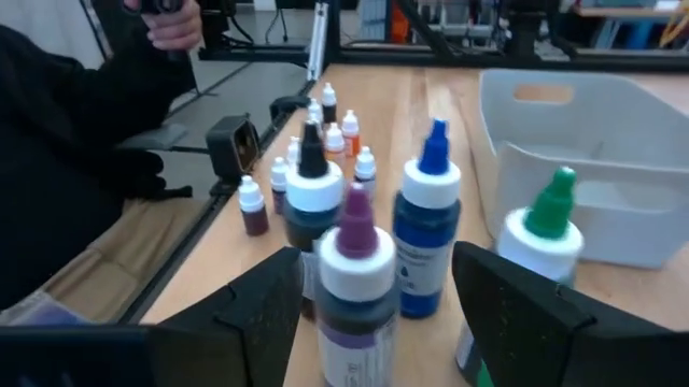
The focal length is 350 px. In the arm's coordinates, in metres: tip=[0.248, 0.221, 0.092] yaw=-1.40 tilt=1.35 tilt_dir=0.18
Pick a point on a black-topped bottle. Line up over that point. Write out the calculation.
Black-topped bottle: pixel (312, 194)
Spot straight below the gripper: (378, 329)
Gap right in the image ≈ -0.027 m
Gap up in the image ≈ 0.054 m
Image right, in the arm's axes = (cos(yaw), sin(yaw)) = (cos(-1.40), sin(-1.40)) = (0.170, -0.985)
Image up, in the arm's axes = (-sin(yaw), cos(yaw)) = (0.985, 0.170)
Move = gap right × image right + gap up × image up = -0.027 × (0.170, -0.985) + 0.054 × (0.985, 0.170) = (0.049, 0.036) m
Goal = tip + move = (0.248, 0.221) + (0.049, 0.036) = (0.297, 0.257) m
Length of the move = √(0.049² + 0.036²) = 0.061 m
Lined up to begin with (within 0.02 m)? 0.061 ≥ 0.02, so no
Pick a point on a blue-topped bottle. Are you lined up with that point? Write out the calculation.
Blue-topped bottle: pixel (426, 219)
Spot straight below the gripper: (378, 329)
Gap right in the image ≈ 0.026 m
Gap up in the image ≈ 0.053 m
Image right, in the arm's axes = (cos(yaw), sin(yaw)) = (cos(-1.40), sin(-1.40)) = (0.170, -0.985)
Image up, in the arm's axes = (-sin(yaw), cos(yaw)) = (0.985, 0.170)
Move = gap right × image right + gap up × image up = 0.026 × (0.170, -0.985) + 0.053 × (0.985, 0.170) = (0.057, -0.017) m
Goal = tip + move = (0.248, 0.221) + (0.057, -0.017) = (0.305, 0.204) m
Length of the move = √(0.057² + (-0.017)²) = 0.059 m
Lined up (within 0.02 m)? 0.059 ≥ 0.02, so no
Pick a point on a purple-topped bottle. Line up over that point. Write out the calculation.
Purple-topped bottle: pixel (353, 285)
Spot straight below the gripper: (378, 329)
Gap right in the image ≈ -0.010 m
Gap up in the image ≈ 0.004 m
Image right, in the arm's axes = (cos(yaw), sin(yaw)) = (cos(-1.40), sin(-1.40)) = (0.170, -0.985)
Image up, in the arm's axes = (-sin(yaw), cos(yaw)) = (0.985, 0.170)
Move = gap right × image right + gap up × image up = -0.010 × (0.170, -0.985) + 0.004 × (0.985, 0.170) = (0.002, 0.011) m
Goal = tip + move = (0.248, 0.221) + (0.002, 0.011) = (0.250, 0.232) m
Length of the move = √(0.002² + 0.011²) = 0.011 m
Lined up to begin with (within 0.02 m)? 0.011 < 0.02, so yes
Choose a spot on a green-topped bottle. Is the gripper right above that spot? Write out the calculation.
Green-topped bottle: pixel (544, 239)
Spot straight below the gripper: (378, 329)
Gap right in the image ≈ 0.060 m
Gap up in the image ≈ 0.015 m
Image right, in the arm's axes = (cos(yaw), sin(yaw)) = (cos(-1.40), sin(-1.40)) = (0.170, -0.985)
Image up, in the arm's axes = (-sin(yaw), cos(yaw)) = (0.985, 0.170)
Move = gap right × image right + gap up × image up = 0.060 × (0.170, -0.985) + 0.015 × (0.985, 0.170) = (0.025, -0.057) m
Goal = tip + move = (0.248, 0.221) + (0.025, -0.057) = (0.273, 0.164) m
Length of the move = √(0.025² + (-0.057)²) = 0.062 m
Lined up (within 0.02 m)? 0.062 ≥ 0.02, so no
